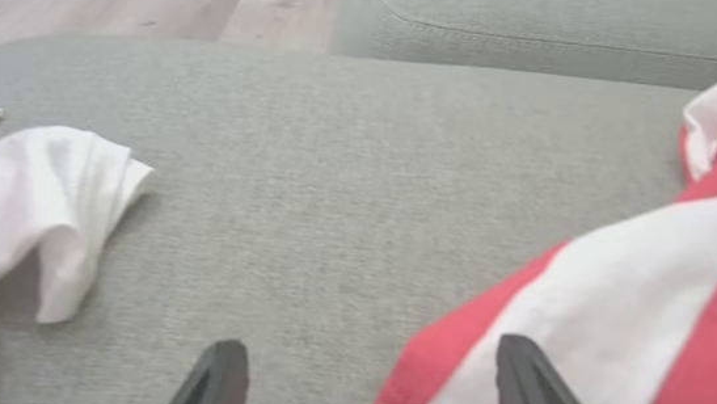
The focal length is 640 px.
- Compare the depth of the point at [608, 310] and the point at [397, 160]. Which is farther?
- the point at [397, 160]
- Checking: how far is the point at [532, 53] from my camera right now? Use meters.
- 0.527 m
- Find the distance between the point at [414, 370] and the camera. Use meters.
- 0.137 m
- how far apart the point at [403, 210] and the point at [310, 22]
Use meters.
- 1.229 m
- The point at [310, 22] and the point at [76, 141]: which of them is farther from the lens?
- the point at [310, 22]
